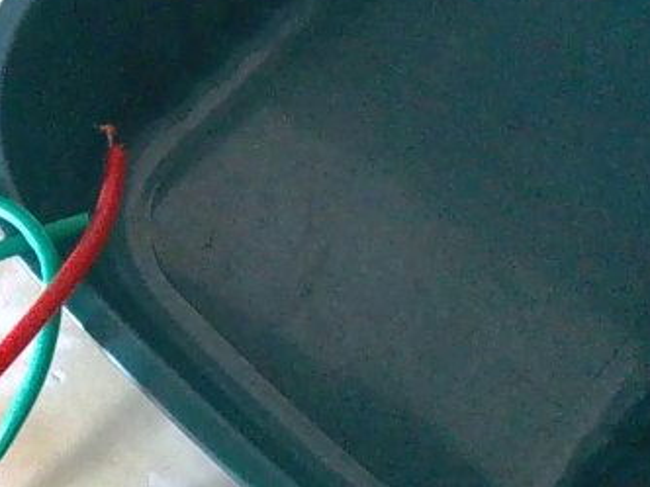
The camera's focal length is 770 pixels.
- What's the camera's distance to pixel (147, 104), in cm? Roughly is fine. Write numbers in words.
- nineteen centimetres
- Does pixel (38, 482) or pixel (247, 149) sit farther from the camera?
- pixel (247, 149)
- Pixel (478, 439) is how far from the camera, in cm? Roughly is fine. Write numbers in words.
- eighteen centimetres
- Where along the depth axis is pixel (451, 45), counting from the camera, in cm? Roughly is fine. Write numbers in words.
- twenty-two centimetres
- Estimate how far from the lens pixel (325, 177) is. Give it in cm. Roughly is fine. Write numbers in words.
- twenty centimetres
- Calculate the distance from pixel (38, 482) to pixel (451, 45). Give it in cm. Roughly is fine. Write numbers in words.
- sixteen centimetres
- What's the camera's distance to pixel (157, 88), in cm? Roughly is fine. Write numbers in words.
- nineteen centimetres
